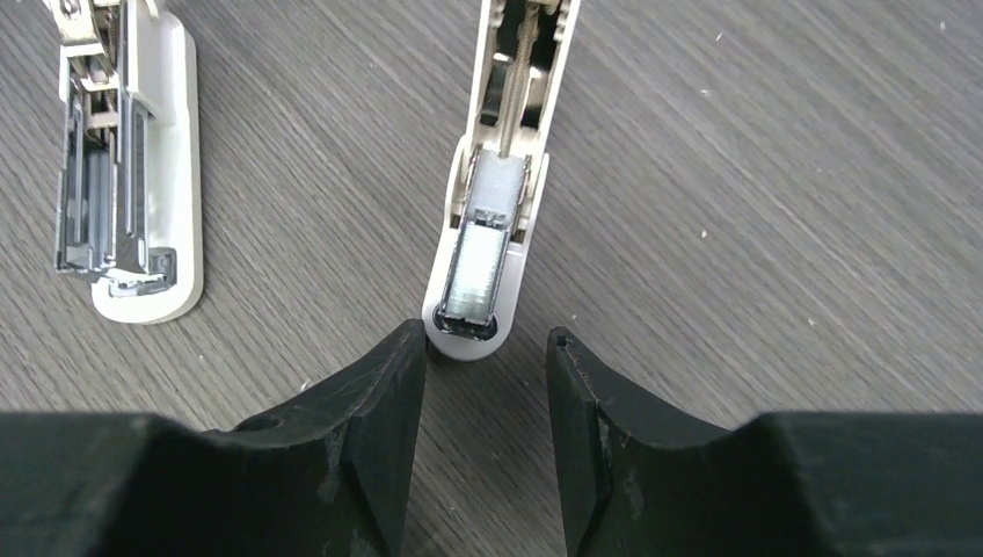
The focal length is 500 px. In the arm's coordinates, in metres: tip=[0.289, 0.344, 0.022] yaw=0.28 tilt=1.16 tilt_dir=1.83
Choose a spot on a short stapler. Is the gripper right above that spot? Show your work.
Short stapler: at (487, 232)
Spot straight below the gripper: (484, 336)
Error right in the image: about 0.000 m
Error up in the image: about 0.028 m
Image right, in the arm's axes = (cos(yaw), sin(yaw)) = (cos(0.28), sin(0.28)) = (0.961, 0.276)
Image up, in the arm's axes = (-sin(yaw), cos(yaw)) = (-0.276, 0.961)
Move = error right * image right + error up * image up = 0.000 * (0.961, 0.276) + 0.028 * (-0.276, 0.961) = (-0.008, 0.027) m
New position = tip + move = (0.289, 0.344) + (-0.008, 0.027) = (0.281, 0.371) m
Length of the move = sqrt((-0.008)^2 + 0.027^2) = 0.028 m
Lined up (within 0.02 m)? 0.028 >= 0.02, so no
